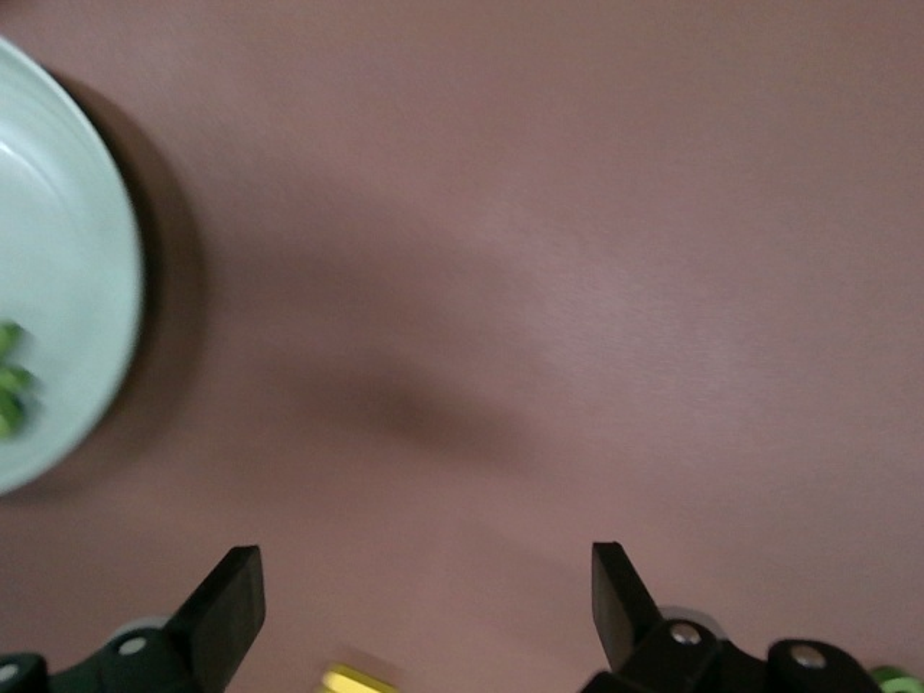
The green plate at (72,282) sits 19.6 centimeters from the gripper's fingertips.
